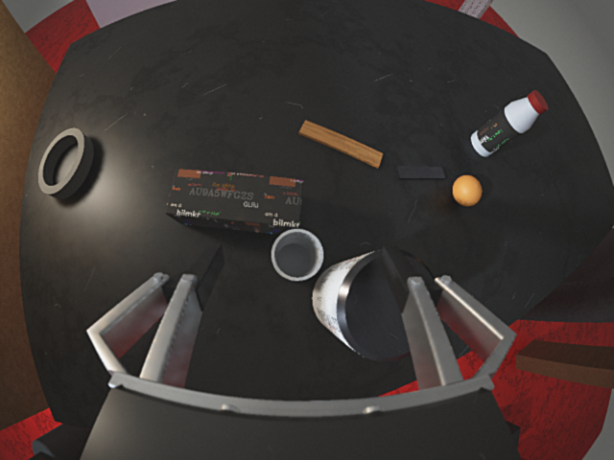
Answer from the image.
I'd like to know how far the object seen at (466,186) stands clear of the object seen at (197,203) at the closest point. Approx. 19.2 cm
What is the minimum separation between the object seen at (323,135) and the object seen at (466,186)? Approx. 10.0 cm
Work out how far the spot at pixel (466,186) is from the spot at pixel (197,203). Approx. 29.5 cm
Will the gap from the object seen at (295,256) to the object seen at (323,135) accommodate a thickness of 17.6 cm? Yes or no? No
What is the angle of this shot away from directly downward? Approx. 14°
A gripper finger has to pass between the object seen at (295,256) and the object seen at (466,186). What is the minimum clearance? Approx. 19.3 cm
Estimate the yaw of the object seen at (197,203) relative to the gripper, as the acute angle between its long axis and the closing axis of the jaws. Approx. 4°
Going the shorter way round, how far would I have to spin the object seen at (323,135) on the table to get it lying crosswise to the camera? Approx. 22°
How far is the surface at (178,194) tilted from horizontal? Approx. 0°
